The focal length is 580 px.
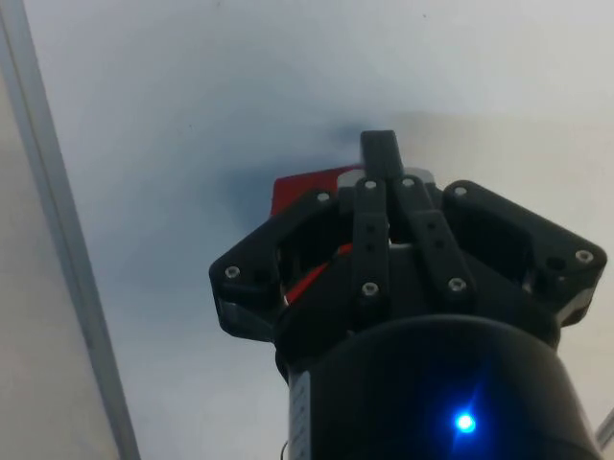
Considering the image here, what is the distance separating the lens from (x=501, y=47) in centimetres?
25.3

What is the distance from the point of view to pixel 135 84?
27.2 cm

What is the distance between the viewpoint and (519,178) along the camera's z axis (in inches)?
11.79

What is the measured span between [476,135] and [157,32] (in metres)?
0.154

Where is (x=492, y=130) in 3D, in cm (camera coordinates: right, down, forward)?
(8.8, -5.3, 28.1)

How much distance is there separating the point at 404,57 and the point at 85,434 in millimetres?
409

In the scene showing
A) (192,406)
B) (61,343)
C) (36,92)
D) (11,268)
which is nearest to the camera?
(36,92)

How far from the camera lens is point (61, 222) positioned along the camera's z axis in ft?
1.094

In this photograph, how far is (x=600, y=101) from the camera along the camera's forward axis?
270 millimetres

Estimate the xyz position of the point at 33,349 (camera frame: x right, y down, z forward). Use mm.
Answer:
(-195, 77, 417)

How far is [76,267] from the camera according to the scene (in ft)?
1.171

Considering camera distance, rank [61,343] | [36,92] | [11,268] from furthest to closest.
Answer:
[61,343] → [11,268] → [36,92]

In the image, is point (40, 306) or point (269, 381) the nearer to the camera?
point (40, 306)

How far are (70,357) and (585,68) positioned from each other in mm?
371

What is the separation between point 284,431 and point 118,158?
0.872ft

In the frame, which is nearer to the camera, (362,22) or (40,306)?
(362,22)

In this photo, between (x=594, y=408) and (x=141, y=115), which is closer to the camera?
(x=141, y=115)

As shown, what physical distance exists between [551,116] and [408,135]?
0.217 feet

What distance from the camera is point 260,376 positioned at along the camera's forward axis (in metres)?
0.418

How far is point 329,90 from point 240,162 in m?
0.061

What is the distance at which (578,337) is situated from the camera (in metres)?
0.382

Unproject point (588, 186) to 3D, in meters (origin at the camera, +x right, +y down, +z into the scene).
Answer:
(0.144, -0.028, 0.302)

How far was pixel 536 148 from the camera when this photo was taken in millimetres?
287
